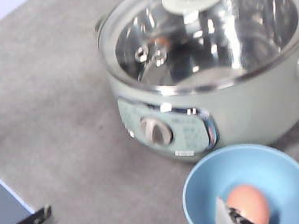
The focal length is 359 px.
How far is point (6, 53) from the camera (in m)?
0.74
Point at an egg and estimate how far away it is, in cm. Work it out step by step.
Location: (248, 206)
Opposite edges: (232, 190), (270, 215)
Size in pixels = √((270 - 232)² + (215 - 190)²) = 45 px
Real size ≈ 4.3 cm
Distance from the camera = focal length × real size / size in pixels = 359 × 4.3 / 45 = 34.3 cm
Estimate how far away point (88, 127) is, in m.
0.54
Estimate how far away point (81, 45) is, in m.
0.68
